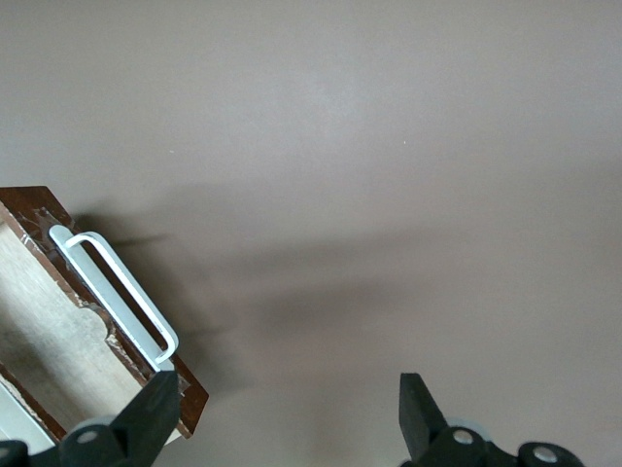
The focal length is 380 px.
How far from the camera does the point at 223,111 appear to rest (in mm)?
527

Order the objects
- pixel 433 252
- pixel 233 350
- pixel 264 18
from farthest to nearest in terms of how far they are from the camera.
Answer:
pixel 233 350
pixel 433 252
pixel 264 18

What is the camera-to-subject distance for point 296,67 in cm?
51.4

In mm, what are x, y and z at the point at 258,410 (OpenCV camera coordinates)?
(-94, 288, 632)

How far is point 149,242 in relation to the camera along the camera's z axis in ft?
1.865

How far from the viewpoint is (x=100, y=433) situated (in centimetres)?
10.5

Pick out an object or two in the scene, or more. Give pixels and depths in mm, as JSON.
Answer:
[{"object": "long white bar handle", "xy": [116, 294], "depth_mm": 419}]

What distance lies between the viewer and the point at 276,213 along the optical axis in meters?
0.558

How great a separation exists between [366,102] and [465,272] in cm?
29.4

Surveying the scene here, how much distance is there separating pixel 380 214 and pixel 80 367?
43.0 cm

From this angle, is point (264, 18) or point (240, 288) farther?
point (240, 288)

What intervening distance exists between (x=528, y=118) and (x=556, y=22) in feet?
0.404

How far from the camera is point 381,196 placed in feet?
1.812

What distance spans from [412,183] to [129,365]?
0.429m

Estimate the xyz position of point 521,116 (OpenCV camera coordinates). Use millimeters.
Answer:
(292, -173, 527)

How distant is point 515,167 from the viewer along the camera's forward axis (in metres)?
0.543

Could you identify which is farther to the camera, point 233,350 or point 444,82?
point 233,350

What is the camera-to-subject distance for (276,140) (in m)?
0.535
